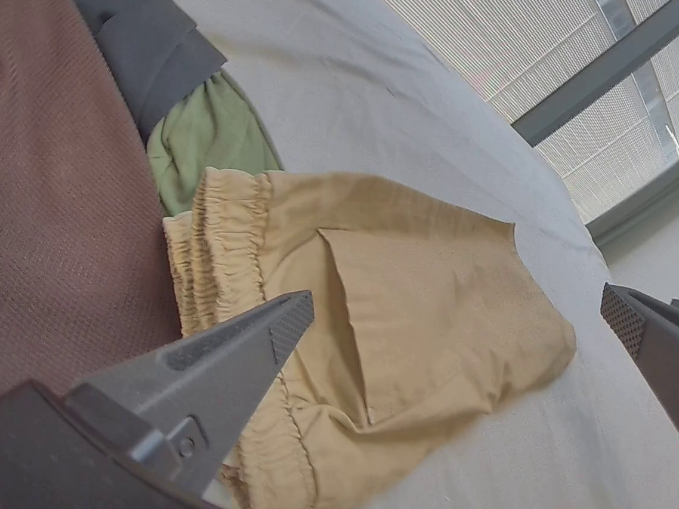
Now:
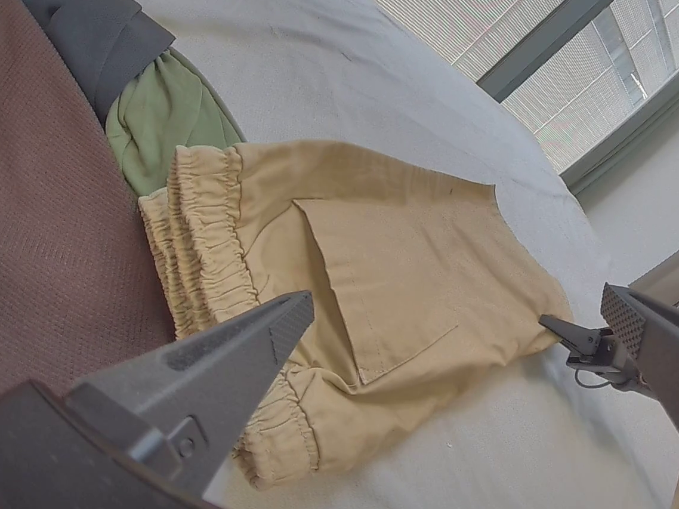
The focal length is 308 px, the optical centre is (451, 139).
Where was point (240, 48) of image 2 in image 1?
[289, 75]
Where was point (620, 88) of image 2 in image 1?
[653, 139]
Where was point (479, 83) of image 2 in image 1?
[514, 125]
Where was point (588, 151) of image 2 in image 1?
[617, 204]
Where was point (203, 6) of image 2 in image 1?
[256, 27]
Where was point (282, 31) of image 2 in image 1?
[330, 61]
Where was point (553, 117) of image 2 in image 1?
[585, 166]
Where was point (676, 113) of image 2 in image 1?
out of view
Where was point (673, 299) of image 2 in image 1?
out of view
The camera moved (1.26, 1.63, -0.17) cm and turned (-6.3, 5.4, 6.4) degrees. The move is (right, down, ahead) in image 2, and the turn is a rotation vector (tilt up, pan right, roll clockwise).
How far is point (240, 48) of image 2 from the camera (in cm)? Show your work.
Match in image 1: (289, 75)
Lens distortion: too large to triangulate
Depth ≈ 28.3 cm
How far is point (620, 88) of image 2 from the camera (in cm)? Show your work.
Match in image 1: (653, 139)
Lens distortion: too large to triangulate
Depth ≈ 182.8 cm
